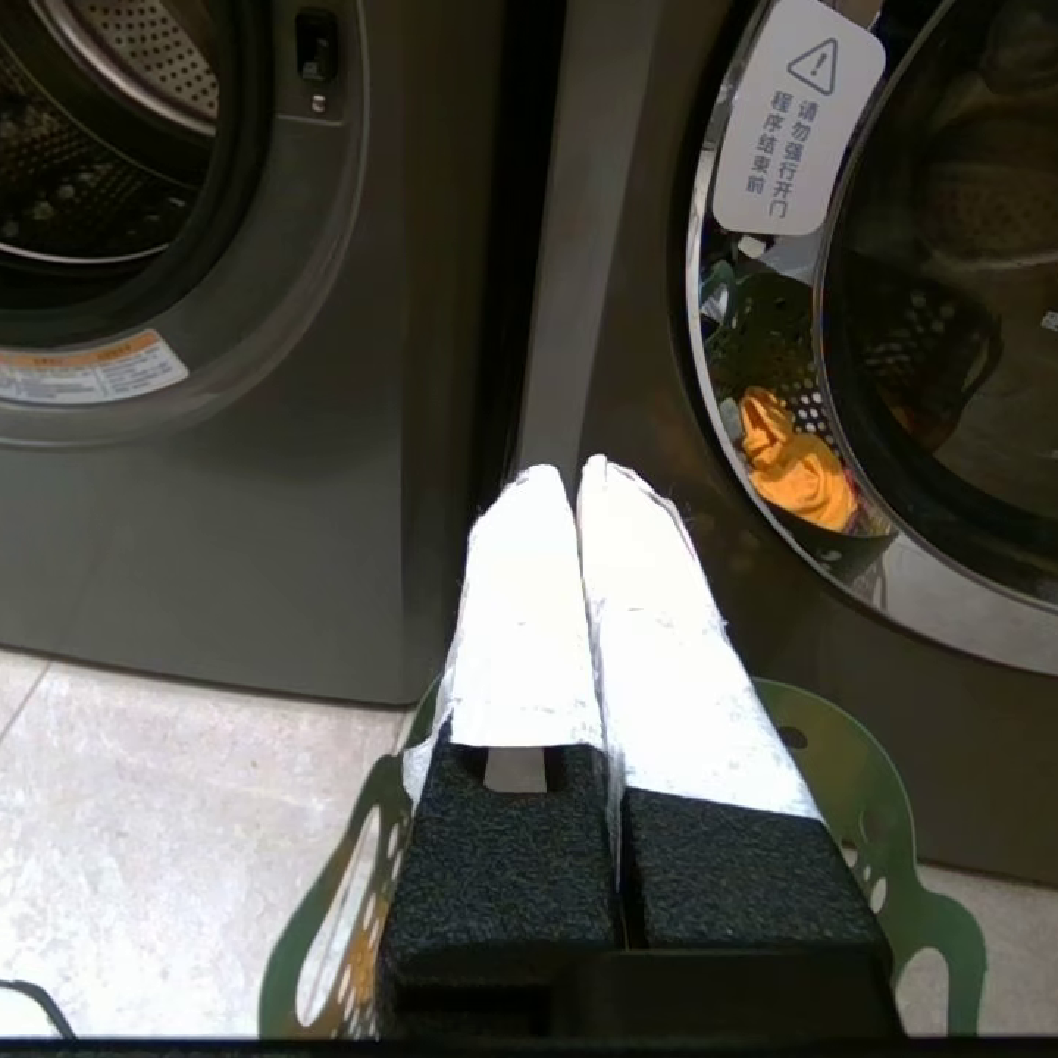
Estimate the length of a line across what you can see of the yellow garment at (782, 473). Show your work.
True size ≈ 4.4 cm
Opposite edges: (762, 496), (816, 438)
Apparent size = √((816 - 762)² + (496 - 438)²) = 79 px
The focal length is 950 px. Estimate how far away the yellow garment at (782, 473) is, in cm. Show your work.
Distance = focal length × true size / apparent size = 950 × 4.4 / 79 = 52.9 cm
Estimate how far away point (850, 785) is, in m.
0.543
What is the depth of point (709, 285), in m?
0.457
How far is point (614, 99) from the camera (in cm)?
42.0
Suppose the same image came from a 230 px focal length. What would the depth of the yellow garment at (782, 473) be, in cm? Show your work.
Distance = focal length × true size / apparent size = 230 × 4.4 / 79 = 12.8 cm
